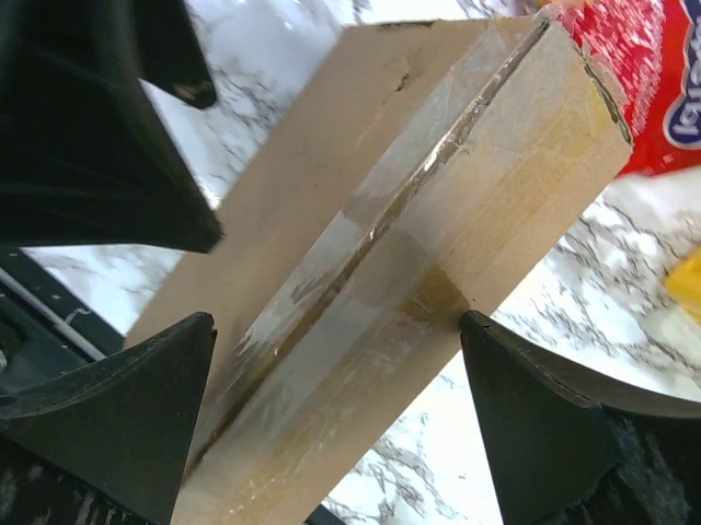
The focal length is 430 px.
depth from camera for the surface at (601, 188)
In cm, please. No need to be exact. -> 14
How far back from the lens is the surface at (538, 473) in cm? No need to be exact. -> 9
Quick one: the surface at (72, 141) or the surface at (467, 329), which is farther out from the camera? -> surface at (467, 329)
I want to know how far the surface at (507, 473) is from the camera. In cm, please. No need to be exact. -> 10
Using depth, how far is the surface at (507, 473) from the surface at (601, 188) in cm? No need to be exact. -> 9
What is the distance between the camera and the surface at (32, 22) in cm? No need to be exact. -> 8
Looking at this photo, what's the depth of the surface at (645, 282) in cm? No need to be exact. -> 34
